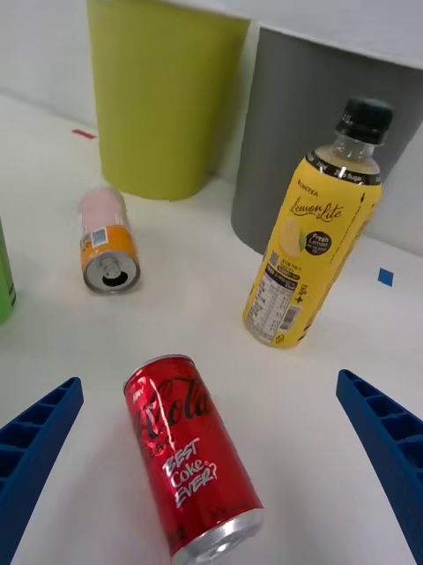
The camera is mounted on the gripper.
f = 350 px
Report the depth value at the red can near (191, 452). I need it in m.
approx. 0.182m
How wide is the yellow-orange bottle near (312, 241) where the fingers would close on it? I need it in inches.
approx. 2.3in
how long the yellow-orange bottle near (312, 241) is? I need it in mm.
approx. 206mm
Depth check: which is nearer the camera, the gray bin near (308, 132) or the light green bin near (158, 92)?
the gray bin
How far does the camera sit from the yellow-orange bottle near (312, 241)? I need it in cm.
approx. 24.9cm
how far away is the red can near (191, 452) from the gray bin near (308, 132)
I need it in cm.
approx. 30.3cm
